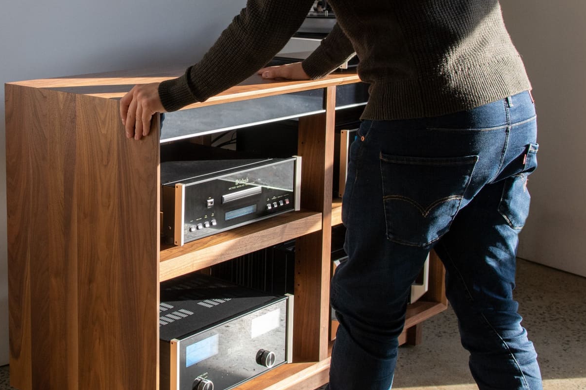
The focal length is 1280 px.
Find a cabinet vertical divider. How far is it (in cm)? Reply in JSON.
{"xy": [319, 240], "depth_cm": 324.5}
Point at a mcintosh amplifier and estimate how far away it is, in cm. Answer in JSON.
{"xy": [217, 338], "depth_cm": 302.5}
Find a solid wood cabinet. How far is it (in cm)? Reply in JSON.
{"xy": [127, 262], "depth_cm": 282.1}
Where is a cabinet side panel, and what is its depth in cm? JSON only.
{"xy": [96, 261], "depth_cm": 288.5}
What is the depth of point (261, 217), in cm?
310.7
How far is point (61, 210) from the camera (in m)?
2.928
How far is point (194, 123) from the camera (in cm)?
277.2
